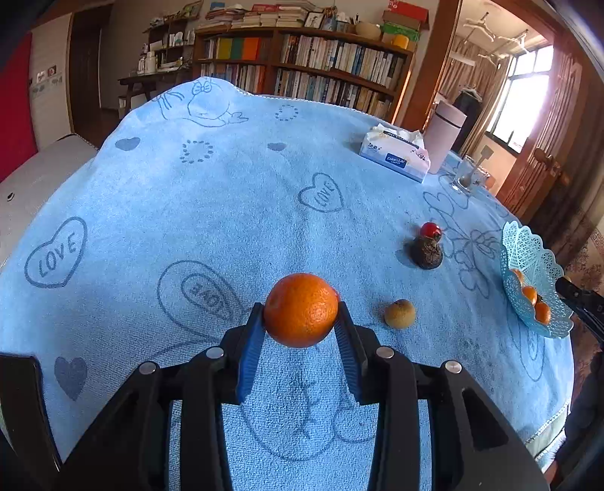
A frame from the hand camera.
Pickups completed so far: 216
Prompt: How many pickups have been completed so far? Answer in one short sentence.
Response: 216 pickups have been completed so far.

Prompt: distance camera pixel (153,127)
Answer in mm.
Response: Estimated at 250 millimetres.

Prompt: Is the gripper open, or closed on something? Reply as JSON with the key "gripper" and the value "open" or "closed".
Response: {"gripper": "closed"}

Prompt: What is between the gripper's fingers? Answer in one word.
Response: Orange

Prompt: Please estimate how far the round orange citrus fruit near (301,310) lies from the blue towel-covered counter near (227,196). Answer in mm.
Response: About 187 millimetres, straight-line.

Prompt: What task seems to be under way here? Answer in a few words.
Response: Picking up fruit from the table

